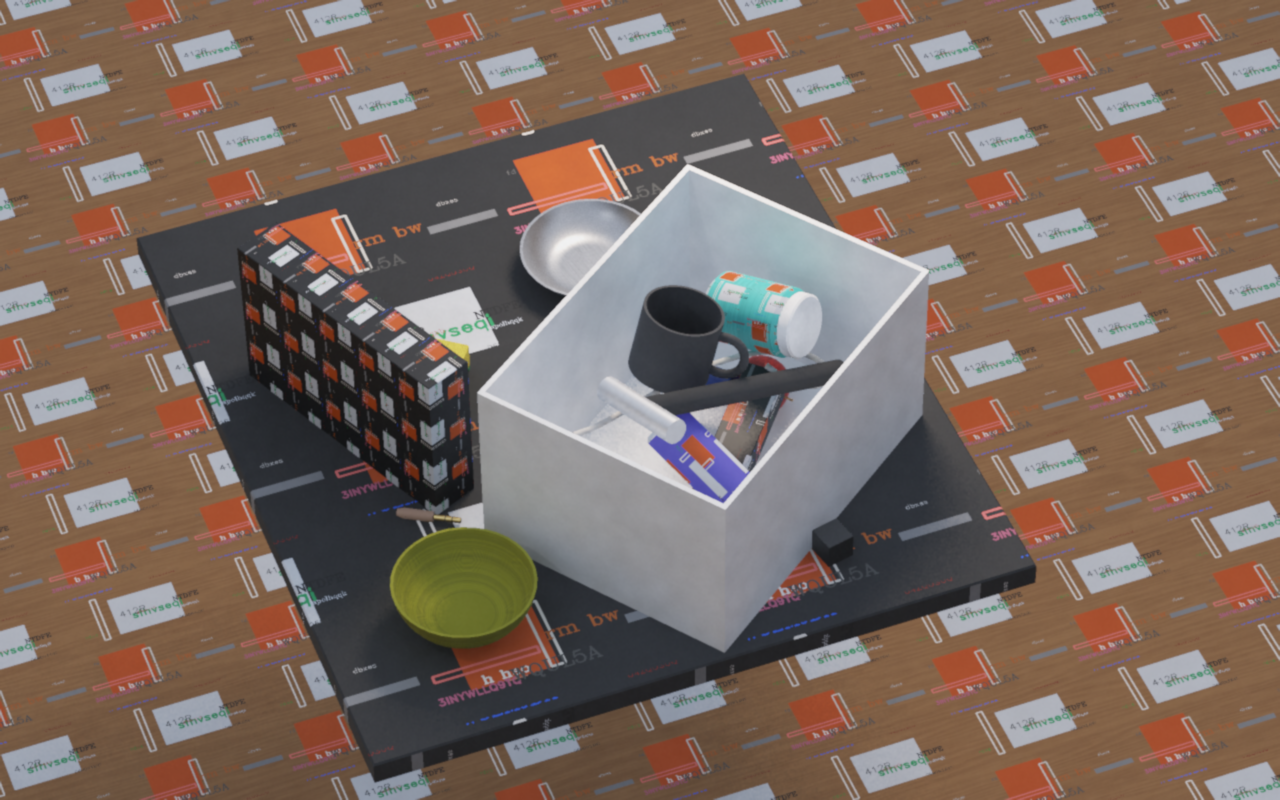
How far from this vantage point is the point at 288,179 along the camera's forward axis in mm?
6714

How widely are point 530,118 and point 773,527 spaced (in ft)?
6.39

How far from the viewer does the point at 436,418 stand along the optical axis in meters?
5.00

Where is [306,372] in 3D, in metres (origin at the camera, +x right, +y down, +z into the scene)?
(-0.356, -0.029, 5.142)

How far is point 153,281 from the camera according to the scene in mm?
5365

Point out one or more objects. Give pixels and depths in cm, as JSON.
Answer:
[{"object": "box", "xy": [357, 368], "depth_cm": 505.0}, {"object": "mug", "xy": [680, 340], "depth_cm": 496.7}]

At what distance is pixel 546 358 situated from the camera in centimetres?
502.1

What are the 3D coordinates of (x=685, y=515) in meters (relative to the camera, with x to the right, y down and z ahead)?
(0.046, 0.116, 4.852)

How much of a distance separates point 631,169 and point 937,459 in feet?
1.83

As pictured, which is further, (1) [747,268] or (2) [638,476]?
(1) [747,268]

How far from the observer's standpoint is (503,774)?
5.98 metres

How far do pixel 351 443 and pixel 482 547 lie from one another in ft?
0.73

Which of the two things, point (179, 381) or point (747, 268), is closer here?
point (747, 268)

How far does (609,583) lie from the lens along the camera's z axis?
16.419 feet

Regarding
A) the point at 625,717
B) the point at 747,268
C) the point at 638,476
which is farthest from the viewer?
the point at 625,717

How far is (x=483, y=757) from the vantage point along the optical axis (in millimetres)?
5995

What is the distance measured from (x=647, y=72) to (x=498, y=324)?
5.306ft

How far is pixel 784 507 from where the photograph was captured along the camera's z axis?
16.233 feet
